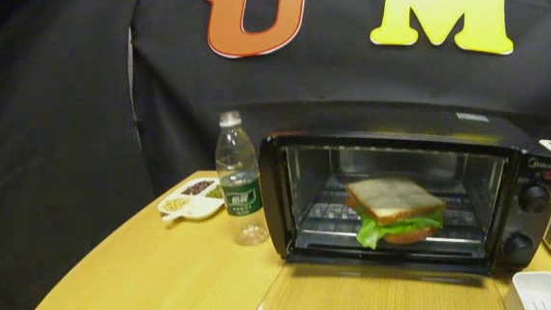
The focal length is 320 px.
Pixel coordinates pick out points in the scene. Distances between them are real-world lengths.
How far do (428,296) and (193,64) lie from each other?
2.743ft

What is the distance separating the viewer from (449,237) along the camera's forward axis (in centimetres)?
32.4

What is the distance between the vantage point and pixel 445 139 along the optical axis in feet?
0.918

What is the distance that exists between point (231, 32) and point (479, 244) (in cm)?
79.2

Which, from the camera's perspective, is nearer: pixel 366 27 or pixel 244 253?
pixel 244 253

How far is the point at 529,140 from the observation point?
271mm

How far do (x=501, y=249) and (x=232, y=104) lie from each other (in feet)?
2.378

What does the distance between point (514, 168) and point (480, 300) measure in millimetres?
178

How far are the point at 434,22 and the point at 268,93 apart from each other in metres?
0.439

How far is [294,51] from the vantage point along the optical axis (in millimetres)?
742

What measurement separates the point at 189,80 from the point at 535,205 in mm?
859

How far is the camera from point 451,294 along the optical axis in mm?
272

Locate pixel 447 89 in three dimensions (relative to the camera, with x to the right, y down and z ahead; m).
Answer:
(0.371, -0.192, 0.630)

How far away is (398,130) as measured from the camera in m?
0.317

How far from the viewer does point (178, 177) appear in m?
0.945

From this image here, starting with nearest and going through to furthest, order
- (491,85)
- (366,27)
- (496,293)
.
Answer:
(496,293) → (491,85) → (366,27)

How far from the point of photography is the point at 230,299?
1.126 ft

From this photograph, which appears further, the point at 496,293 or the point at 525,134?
the point at 525,134

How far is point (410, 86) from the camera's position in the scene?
66.3 cm

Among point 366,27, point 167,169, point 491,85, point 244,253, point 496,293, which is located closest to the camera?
point 496,293

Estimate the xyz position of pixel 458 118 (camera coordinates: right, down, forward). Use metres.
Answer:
(0.253, -0.074, 0.393)

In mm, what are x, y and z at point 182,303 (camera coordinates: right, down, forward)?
(-136, 196, 348)

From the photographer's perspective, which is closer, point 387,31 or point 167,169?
point 387,31
